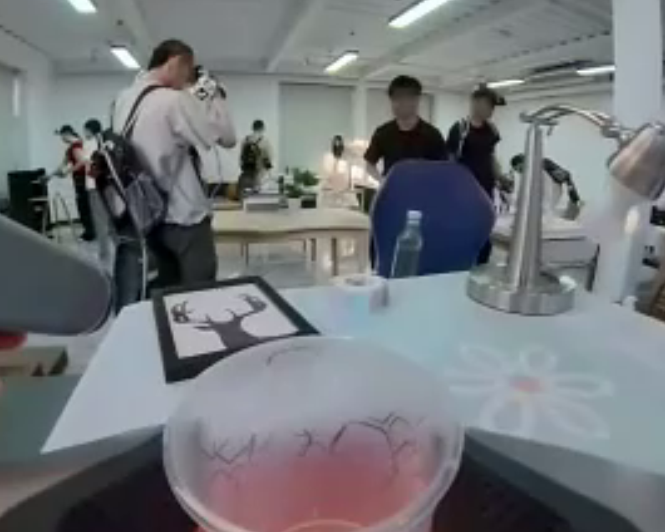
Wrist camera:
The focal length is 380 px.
distance from camera to the spot at (x=452, y=23) in centimetres? A rough figure will do. Leave out the unit.
Answer: 381
Report the depth value at the spot at (x=435, y=186). [centimetres] A rough figure will do. Leave out the unit.
Answer: 125
Camera distance of the spot at (x=53, y=327) in centimetres? A rough figure will do. Leave out the unit.
Answer: 9
Is the spot at (x=490, y=3) further away from the camera than the spot at (x=329, y=229)? Yes or no?
Answer: yes
The spot at (x=616, y=455) and the spot at (x=470, y=380): which of them is farther from the lens?
Answer: spot at (x=470, y=380)
Judging from the image, how far is the spot at (x=616, y=455) from the spot at (x=329, y=229) in centimetres? A rough figure will do. Leave out the unit.
Answer: 194
